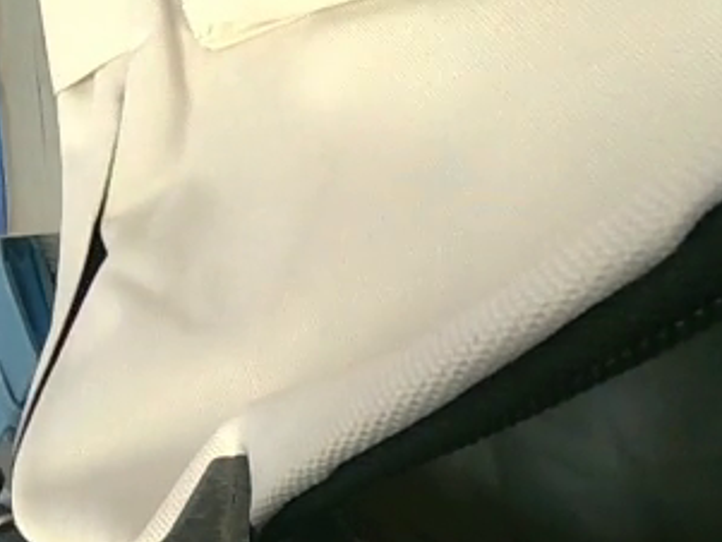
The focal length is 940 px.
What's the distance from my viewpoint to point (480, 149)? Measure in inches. 8.2 in
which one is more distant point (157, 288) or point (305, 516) point (157, 288)
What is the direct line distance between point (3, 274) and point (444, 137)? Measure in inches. 11.7 in
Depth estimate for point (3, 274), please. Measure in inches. 17.4 in
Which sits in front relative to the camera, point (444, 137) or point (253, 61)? point (444, 137)
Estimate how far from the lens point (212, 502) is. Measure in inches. 4.8 in
